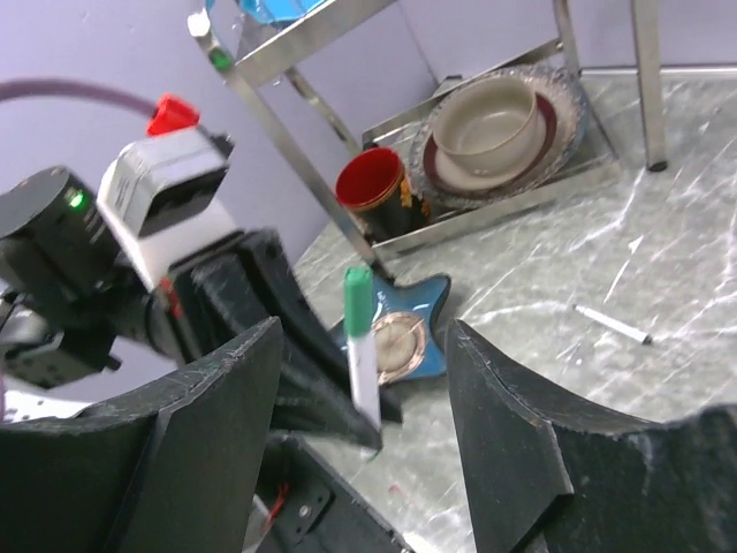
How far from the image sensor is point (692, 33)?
2.047ft

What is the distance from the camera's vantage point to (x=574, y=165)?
61.5 centimetres

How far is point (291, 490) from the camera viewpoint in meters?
0.551

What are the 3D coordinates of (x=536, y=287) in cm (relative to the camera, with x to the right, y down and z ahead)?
(19.7, 1.6, 55.9)

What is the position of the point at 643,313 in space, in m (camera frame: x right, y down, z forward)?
(0.283, 0.042, 0.478)

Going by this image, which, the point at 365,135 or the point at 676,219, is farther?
the point at 365,135

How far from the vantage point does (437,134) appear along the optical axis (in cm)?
65.1

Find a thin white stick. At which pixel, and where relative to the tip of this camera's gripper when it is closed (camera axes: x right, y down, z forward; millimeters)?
(613,325), offset (258, 36, 333)

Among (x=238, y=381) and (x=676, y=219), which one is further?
(x=676, y=219)

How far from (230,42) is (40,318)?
33.2cm

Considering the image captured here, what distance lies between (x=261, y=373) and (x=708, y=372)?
456mm

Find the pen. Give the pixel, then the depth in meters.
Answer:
(364, 375), 0.214 meters

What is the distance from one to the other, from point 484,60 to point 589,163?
0.381 metres

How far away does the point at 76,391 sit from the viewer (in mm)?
678

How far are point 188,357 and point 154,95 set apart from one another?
540mm

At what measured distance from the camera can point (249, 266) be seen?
23.5 cm

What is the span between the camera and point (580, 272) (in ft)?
1.774

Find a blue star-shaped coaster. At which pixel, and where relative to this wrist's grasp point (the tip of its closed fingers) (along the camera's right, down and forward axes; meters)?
[431, 364], offset (0.070, 0.090, 0.394)

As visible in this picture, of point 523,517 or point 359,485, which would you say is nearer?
point 523,517

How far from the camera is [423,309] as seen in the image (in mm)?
599
